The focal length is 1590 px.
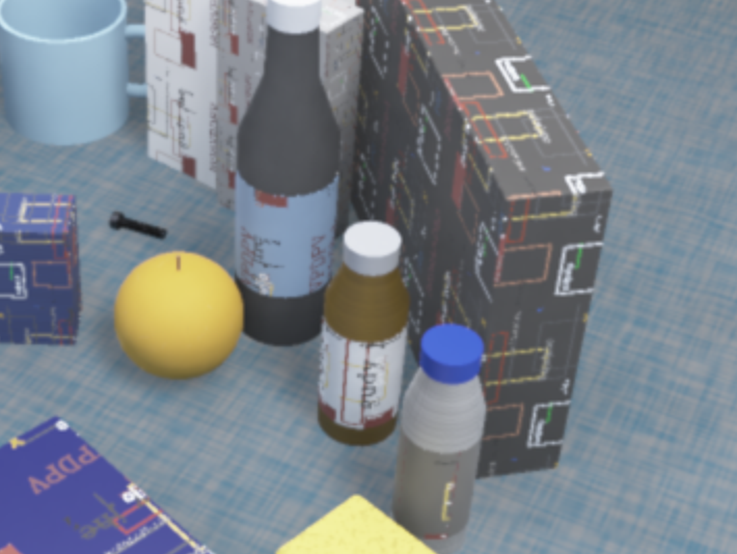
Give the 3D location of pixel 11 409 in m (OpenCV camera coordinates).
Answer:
(-0.209, 0.078, 0.922)

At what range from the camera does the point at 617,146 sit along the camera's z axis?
117.5 cm

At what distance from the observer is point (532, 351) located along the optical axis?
0.850m

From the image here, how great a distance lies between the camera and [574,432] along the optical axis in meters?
0.941

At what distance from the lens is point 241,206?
36.63 inches

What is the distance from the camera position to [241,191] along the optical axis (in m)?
0.924

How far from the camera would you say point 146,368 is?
0.926 metres

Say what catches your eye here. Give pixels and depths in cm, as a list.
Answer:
- bottle (287, 177): 90.0 cm

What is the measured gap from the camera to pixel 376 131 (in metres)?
1.009

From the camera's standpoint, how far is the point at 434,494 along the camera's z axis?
827 millimetres

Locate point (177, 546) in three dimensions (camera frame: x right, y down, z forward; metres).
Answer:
(-0.098, 0.138, 0.813)
